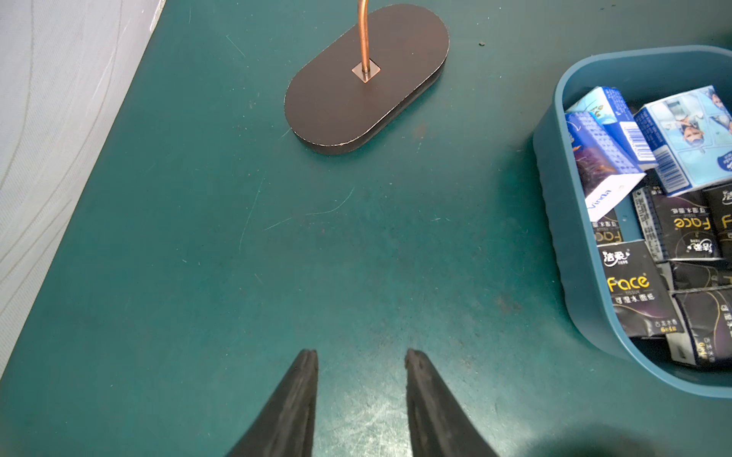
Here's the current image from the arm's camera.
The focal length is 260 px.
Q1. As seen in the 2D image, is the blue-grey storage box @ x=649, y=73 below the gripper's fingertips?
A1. no

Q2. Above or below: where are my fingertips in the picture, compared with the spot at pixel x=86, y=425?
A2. above

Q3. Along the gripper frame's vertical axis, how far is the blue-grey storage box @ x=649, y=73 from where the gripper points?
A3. 3.8 in up

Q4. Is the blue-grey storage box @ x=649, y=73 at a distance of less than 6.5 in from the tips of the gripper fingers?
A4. no

